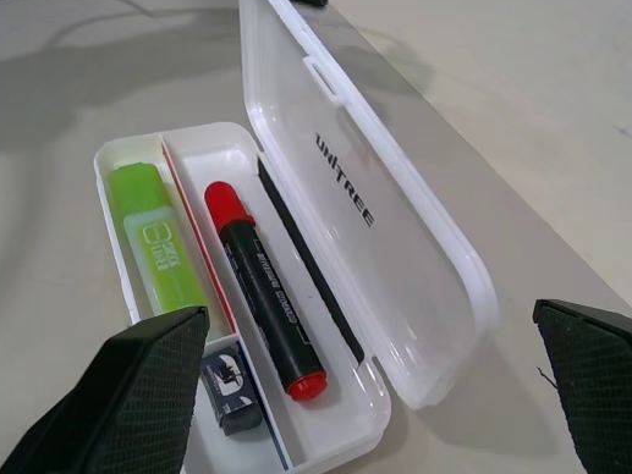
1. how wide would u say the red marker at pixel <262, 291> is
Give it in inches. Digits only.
0.7
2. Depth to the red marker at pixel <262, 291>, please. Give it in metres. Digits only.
0.212
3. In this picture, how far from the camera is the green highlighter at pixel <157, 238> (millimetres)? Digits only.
222
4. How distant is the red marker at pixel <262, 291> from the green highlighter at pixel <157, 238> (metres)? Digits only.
0.056
